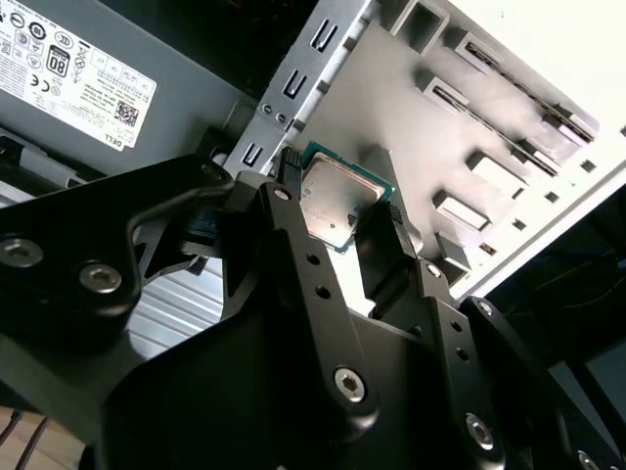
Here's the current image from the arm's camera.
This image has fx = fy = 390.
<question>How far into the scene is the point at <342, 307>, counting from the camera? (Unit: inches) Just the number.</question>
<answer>3.2</answer>
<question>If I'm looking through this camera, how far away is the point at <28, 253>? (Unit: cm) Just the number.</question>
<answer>6.2</answer>
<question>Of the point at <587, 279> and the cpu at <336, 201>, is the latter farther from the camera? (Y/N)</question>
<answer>N.</answer>
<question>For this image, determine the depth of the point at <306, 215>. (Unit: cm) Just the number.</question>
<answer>15.1</answer>
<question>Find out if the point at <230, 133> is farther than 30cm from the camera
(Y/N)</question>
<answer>N.</answer>
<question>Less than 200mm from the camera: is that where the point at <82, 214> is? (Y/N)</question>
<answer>Y.</answer>
